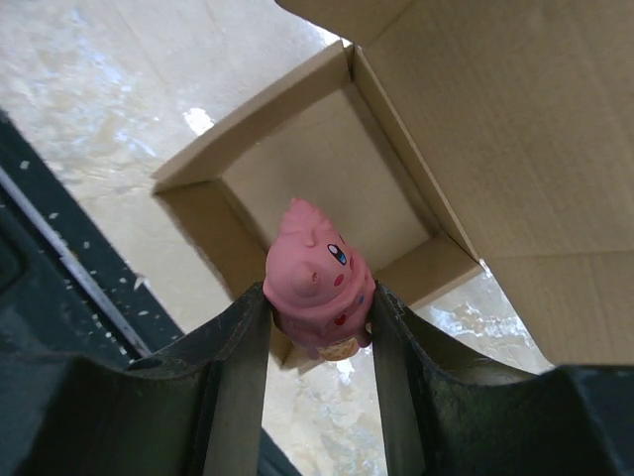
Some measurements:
Need the closer of the point at (55,184) and the point at (589,294) to the camera.
That's the point at (589,294).
How far off is the point at (619,267) from whoever took this picture?
About 11.8 cm.
What depth would a depth sensor at the camera report for the point at (412,211)?
I'd estimate 22.7 cm.
